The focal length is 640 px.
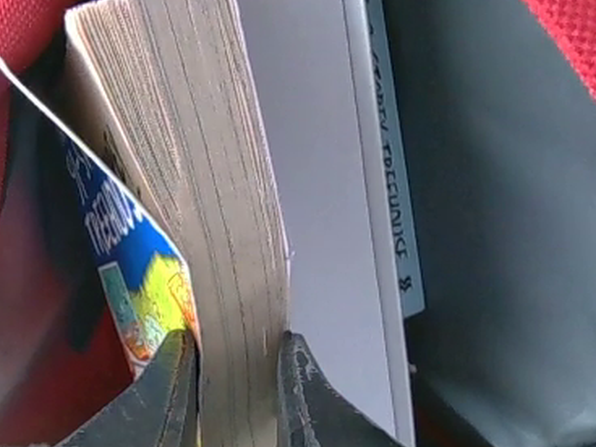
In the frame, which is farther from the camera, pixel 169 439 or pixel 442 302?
pixel 442 302

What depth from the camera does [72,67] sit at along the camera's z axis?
0.127 metres

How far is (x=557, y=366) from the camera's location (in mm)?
210

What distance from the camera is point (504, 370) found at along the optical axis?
0.233 m

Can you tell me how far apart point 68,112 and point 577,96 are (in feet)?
0.445

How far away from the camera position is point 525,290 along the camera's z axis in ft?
0.701

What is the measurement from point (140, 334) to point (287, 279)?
46 mm

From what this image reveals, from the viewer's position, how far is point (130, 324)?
0.160 metres

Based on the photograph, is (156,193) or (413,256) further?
(413,256)

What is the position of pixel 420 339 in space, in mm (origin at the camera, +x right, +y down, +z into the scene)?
(51, 49, 271)

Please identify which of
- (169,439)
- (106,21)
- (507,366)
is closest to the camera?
(169,439)

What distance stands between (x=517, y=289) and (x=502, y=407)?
0.168 feet

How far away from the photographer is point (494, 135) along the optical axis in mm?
211

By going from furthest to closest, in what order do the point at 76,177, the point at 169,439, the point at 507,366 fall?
the point at 507,366, the point at 76,177, the point at 169,439

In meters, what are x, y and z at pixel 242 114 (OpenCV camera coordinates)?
(-0.011, -0.021, 0.127)

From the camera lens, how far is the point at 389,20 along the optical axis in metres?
0.237

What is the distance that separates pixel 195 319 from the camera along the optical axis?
0.419 ft

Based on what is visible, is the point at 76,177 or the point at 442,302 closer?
the point at 76,177

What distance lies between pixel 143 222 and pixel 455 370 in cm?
16.9

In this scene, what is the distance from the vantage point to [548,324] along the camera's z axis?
209 millimetres

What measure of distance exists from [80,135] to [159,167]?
0.092ft

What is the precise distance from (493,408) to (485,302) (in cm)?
4.4

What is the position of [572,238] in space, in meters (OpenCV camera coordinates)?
(0.080, 0.005, 0.193)
